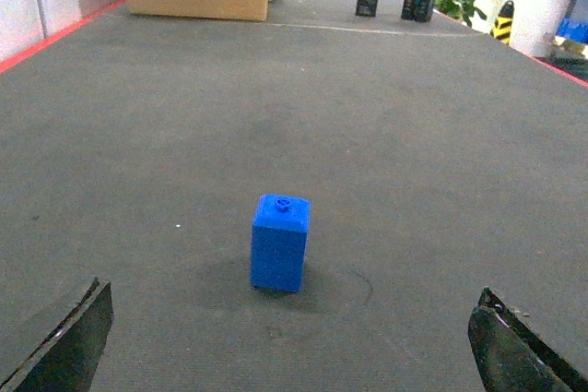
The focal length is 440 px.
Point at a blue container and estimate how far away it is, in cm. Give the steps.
Pixel: (282, 218)
Edges: (272, 288), (285, 196)
Apparent size = √((285 - 272)² + (288 - 196)²) = 93 px
True size ≈ 8.3 cm
Distance = focal length · true size / apparent size = 440 · 8.3 / 93 = 39.3 cm
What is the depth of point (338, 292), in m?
0.388
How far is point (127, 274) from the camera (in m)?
0.396
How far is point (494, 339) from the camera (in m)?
0.093
